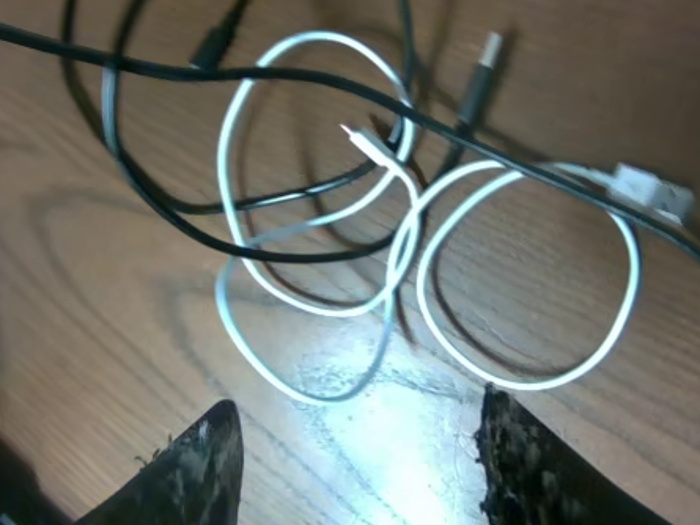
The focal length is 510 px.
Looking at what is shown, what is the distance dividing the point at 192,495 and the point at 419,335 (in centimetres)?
15.4

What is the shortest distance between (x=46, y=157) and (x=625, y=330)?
32.0 cm

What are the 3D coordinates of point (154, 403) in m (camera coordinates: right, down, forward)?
(-0.107, 0.078, 0.279)

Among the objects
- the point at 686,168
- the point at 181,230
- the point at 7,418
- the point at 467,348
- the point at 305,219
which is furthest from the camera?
the point at 7,418

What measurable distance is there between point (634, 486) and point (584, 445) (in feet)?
0.07

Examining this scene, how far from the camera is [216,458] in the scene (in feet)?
0.29

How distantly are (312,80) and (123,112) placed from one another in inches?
4.57

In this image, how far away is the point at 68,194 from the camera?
298 mm

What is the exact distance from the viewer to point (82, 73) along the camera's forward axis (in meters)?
0.29

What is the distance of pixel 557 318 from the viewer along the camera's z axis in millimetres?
200

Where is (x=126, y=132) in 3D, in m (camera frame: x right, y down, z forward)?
(-0.123, -0.071, 0.279)

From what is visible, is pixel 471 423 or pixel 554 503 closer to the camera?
pixel 554 503

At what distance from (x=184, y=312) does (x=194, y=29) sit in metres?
0.15

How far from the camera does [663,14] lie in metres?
0.18

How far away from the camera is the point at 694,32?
0.591 feet

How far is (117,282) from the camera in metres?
0.29

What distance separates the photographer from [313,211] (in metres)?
0.24

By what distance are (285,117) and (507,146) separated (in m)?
0.10

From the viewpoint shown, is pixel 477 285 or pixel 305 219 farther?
pixel 305 219

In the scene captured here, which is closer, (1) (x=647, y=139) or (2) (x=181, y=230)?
(1) (x=647, y=139)

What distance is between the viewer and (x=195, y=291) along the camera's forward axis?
26.6cm

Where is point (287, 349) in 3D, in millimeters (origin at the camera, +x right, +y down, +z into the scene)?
(-30, 42, 247)

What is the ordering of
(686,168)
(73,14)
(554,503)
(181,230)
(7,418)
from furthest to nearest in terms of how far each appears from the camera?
1. (7,418)
2. (73,14)
3. (181,230)
4. (686,168)
5. (554,503)
